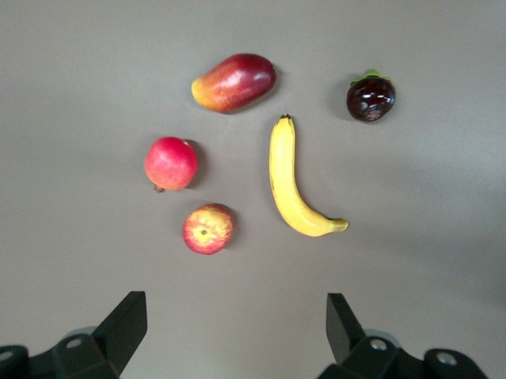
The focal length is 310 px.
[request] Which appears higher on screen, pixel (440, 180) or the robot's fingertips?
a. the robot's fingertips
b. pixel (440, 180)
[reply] b
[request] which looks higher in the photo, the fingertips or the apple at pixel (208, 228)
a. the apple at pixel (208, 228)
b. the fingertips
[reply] a
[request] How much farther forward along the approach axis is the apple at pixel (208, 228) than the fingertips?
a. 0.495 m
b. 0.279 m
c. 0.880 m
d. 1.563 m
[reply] b
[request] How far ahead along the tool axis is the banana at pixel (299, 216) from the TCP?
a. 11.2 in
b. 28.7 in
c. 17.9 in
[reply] a
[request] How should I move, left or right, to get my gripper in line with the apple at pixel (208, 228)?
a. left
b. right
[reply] a
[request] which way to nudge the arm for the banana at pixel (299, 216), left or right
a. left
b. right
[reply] b
